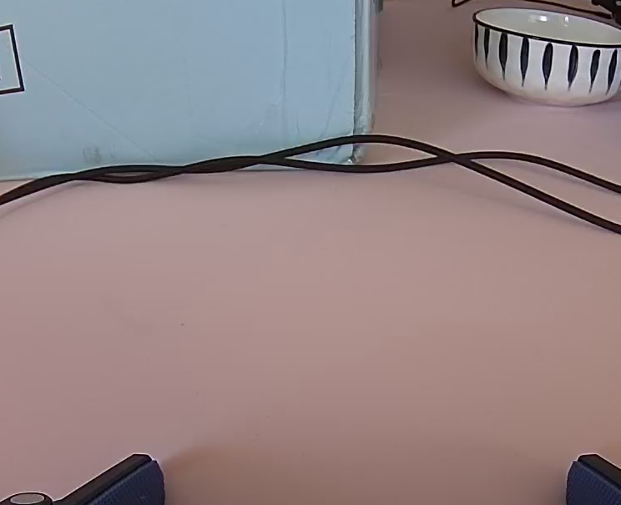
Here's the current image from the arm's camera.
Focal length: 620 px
- Estimate how far from the lens the surface at (342, 122) is.
- around 0.290 meters
- How far does the camera sit from the surface at (368, 323)?
- around 0.204 meters
- How much deeper does the surface at (119, 2) sit in the image than the surface at (346, 310)?
- around 0.057 meters
